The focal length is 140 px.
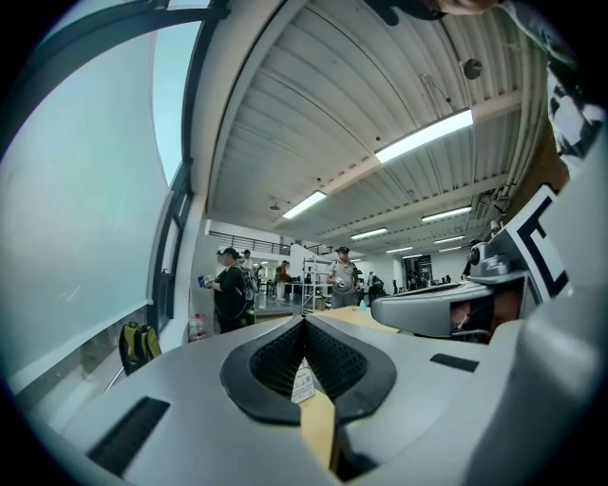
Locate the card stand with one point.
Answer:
(302,382)

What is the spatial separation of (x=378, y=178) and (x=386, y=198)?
0.774 metres

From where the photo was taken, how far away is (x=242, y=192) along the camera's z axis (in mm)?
2778

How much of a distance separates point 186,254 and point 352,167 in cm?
305.0

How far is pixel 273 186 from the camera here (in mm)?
2617

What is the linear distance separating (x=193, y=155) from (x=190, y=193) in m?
0.986

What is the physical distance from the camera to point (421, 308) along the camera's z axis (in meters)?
0.091

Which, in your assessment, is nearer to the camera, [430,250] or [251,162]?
[251,162]

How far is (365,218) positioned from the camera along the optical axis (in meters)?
3.870

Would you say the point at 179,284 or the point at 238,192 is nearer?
the point at 179,284

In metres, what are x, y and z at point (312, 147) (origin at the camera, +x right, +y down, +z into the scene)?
(0.125, -1.365, 1.746)

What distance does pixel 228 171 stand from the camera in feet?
7.055

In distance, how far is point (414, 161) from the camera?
1.740 metres

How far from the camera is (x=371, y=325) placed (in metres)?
1.113

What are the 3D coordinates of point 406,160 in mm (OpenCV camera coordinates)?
(1609, -1345, 1767)

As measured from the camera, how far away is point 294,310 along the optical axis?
4064 millimetres

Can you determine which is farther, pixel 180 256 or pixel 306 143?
pixel 180 256

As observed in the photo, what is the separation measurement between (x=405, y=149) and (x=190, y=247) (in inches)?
130.91
